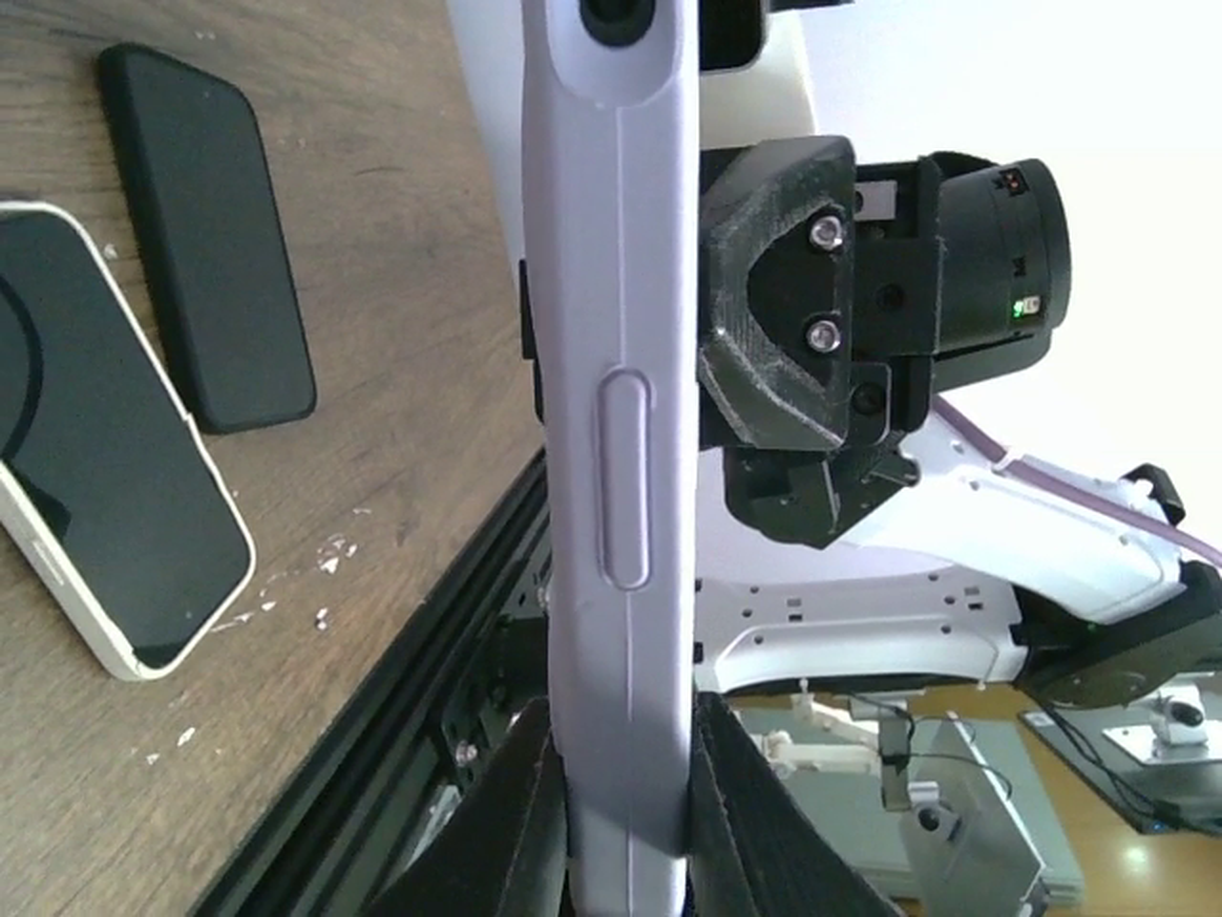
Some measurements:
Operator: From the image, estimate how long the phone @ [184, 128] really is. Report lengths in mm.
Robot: 151 millimeters.
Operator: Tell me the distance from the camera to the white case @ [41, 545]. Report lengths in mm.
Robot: 222 millimeters.
